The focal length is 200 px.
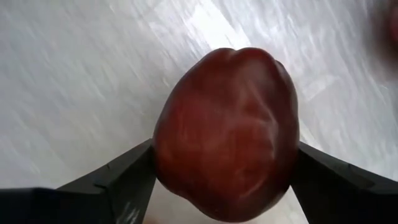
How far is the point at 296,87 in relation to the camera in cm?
13.3

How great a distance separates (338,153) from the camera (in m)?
0.14

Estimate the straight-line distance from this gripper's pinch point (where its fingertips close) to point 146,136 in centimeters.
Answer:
5.8

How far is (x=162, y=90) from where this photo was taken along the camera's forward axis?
0.14 metres

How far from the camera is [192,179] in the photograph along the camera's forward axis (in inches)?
3.11

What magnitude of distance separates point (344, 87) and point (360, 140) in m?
0.04

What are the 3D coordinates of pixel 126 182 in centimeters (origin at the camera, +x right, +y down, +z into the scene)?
(-2.6, 2.4, 6.9)

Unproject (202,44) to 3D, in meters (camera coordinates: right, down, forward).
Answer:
(0.001, -0.045, 0.130)

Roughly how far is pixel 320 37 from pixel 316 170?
3.64 inches

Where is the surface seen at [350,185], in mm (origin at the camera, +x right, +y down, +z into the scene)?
(46, 22, 61)

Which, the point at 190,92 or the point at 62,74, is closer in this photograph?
the point at 190,92

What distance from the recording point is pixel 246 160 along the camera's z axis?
76mm

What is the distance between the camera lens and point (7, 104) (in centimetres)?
13.9

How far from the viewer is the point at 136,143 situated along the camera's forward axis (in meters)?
0.14

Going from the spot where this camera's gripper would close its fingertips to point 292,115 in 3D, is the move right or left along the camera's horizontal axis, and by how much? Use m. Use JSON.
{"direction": "right", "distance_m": 0.027}

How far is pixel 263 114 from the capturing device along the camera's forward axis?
7.7 cm

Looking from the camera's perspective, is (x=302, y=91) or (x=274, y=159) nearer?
(x=274, y=159)

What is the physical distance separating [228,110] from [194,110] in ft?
0.04

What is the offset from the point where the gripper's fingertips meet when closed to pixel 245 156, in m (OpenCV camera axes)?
(0.007, -0.002, -0.033)

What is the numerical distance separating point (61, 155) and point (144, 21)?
0.11 metres

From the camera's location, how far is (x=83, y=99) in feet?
0.45

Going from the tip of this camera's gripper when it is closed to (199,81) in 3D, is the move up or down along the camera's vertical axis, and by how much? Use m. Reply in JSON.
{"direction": "up", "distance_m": 0.032}

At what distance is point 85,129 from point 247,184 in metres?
0.12

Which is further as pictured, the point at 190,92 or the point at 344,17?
the point at 344,17

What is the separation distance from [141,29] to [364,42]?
14.3 cm
